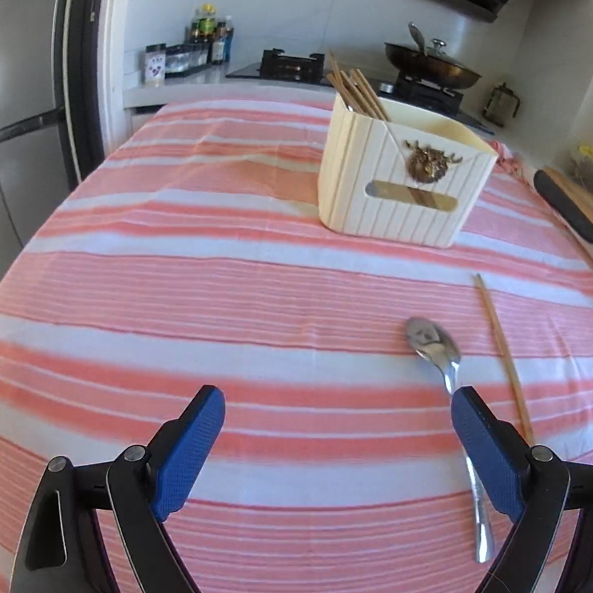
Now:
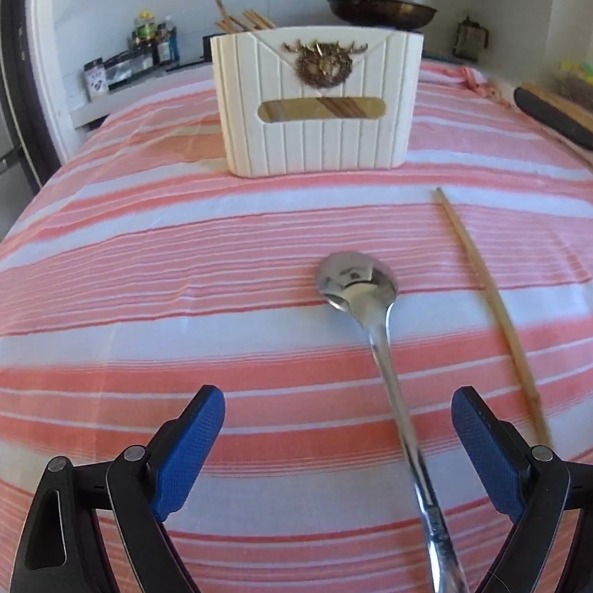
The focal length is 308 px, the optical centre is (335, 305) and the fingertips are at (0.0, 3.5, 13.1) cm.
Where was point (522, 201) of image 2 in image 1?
[531, 289]
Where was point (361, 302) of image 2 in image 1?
[438, 357]
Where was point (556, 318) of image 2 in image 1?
[545, 380]
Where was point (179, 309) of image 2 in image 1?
[307, 343]
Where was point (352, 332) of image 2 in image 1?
[435, 376]
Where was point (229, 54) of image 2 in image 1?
[360, 135]
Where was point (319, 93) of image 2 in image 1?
[416, 185]
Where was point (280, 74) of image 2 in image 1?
[394, 163]
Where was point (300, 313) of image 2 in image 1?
[397, 359]
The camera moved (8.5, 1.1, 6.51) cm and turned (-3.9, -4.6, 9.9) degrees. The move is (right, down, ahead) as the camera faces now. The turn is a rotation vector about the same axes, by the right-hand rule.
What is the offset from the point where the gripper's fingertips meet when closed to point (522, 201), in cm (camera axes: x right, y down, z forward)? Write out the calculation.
Same point in image 1: (531, 289)
Lens distortion: too large to triangulate
Depth ≈ 23.0 cm
Right of the camera ≈ 16.8 cm
Down from the camera ≈ -9.4 cm
From the fingertips = (right, down, depth) - fingertips = (16.8, -9.4, 23.0) - (0.0, 3.5, 13.1) = (16.8, -12.9, 9.9) cm
Between the fingers? no
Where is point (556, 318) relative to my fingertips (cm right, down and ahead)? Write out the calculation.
Same point in image 1: (545, 380)
Lens distortion: too large to triangulate
Depth ≈ 15.4 cm
Right of the camera ≈ 13.6 cm
Down from the camera ≈ 0.8 cm
From the fingertips = (right, down, depth) - fingertips = (13.6, 0.8, 15.4) - (0.0, 3.5, 13.1) = (13.6, -2.7, 2.3) cm
Between the fingers? no
